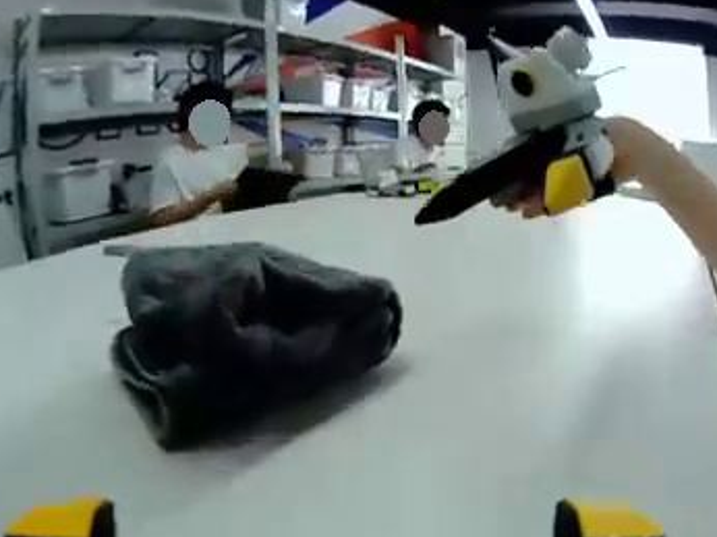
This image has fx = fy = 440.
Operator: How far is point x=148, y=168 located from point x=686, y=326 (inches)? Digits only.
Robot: 109.5
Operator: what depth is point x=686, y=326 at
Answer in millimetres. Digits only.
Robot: 369
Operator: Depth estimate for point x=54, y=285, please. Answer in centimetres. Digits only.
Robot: 61.8
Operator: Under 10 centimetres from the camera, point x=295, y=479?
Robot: nope
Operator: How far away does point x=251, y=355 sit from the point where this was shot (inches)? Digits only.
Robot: 9.5
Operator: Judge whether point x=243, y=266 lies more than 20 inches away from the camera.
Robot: nope
